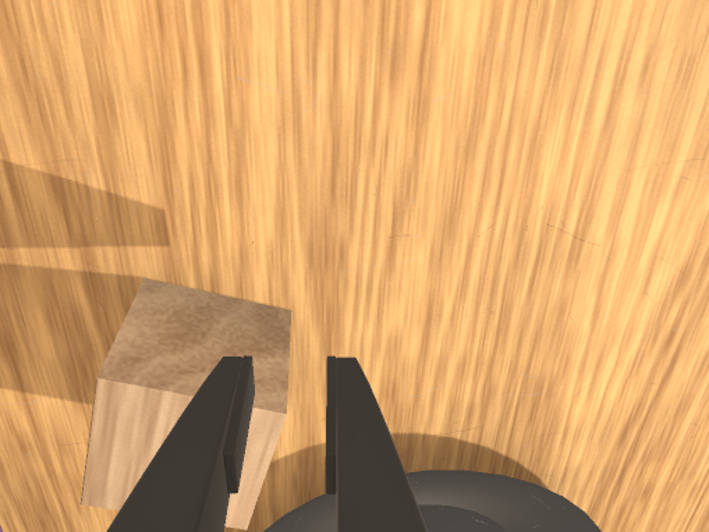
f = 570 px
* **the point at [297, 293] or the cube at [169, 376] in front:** The cube at [169, 376].
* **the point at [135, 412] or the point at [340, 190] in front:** The point at [135, 412].
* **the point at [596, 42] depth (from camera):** 6.8 in.
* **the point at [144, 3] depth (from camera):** 6.2 in.
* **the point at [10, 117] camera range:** 6.8 in.
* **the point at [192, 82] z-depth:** 6.7 in.
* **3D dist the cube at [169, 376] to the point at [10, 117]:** 3.7 in.
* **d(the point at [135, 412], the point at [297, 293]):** 2.8 in.
